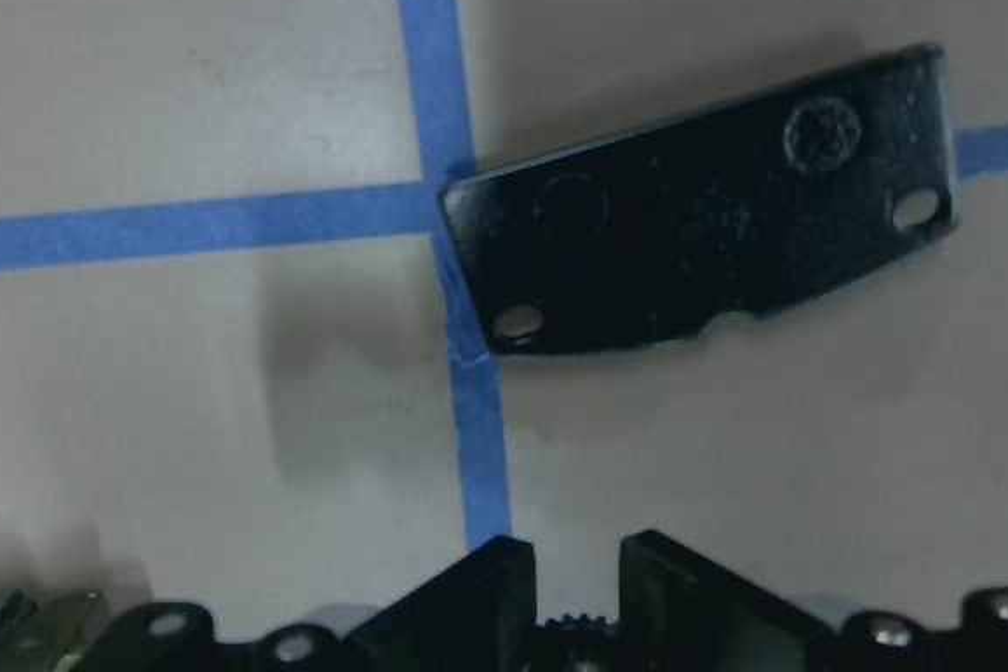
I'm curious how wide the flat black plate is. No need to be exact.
38 mm
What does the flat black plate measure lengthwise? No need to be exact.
89 mm
